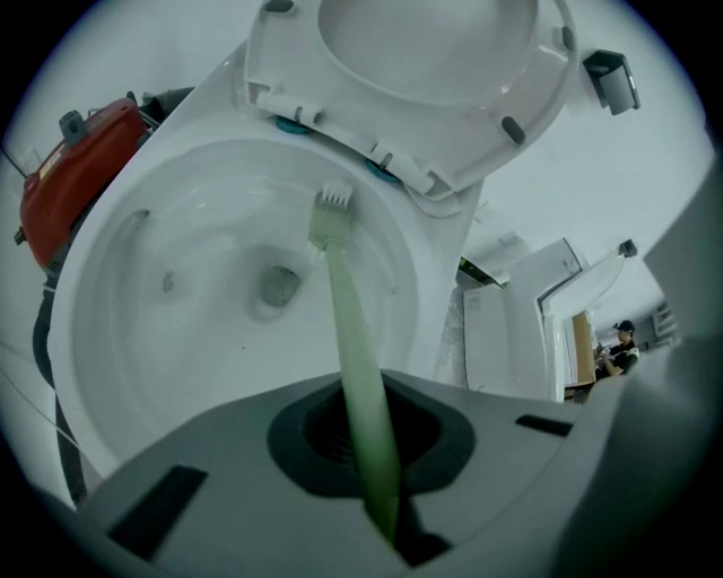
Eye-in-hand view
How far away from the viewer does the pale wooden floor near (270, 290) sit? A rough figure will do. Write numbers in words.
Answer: Pale wooden floor not visible
